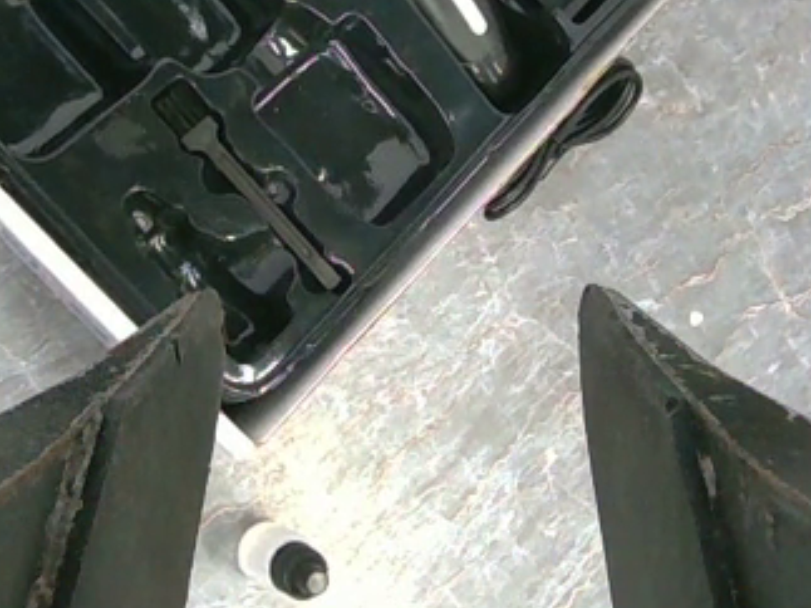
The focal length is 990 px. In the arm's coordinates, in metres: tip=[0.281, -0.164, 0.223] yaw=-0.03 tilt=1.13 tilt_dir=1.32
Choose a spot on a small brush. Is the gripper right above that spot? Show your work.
Small brush: at (182, 106)
Going straight down, the gripper lands at: (147, 351)
Offset right in the image ≈ -0.002 m
Offset up in the image ≈ 0.074 m
Image right, in the arm's axes = (cos(yaw), sin(yaw)) = (cos(-0.03), sin(-0.03)) = (1.000, -0.030)
Image up, in the arm's axes = (-sin(yaw), cos(yaw)) = (0.030, 1.000)
Move = offset right * image right + offset up * image up = -0.002 * (1.000, -0.030) + 0.074 * (0.030, 1.000) = (0.000, 0.074) m
New position = tip + move = (0.281, -0.164) + (0.000, 0.074) = (0.281, -0.090) m
Distance to move = sqrt(0.000^2 + 0.074^2) = 0.074 m
Lined up (within 0.02 m)? 0.074 >= 0.02, so no
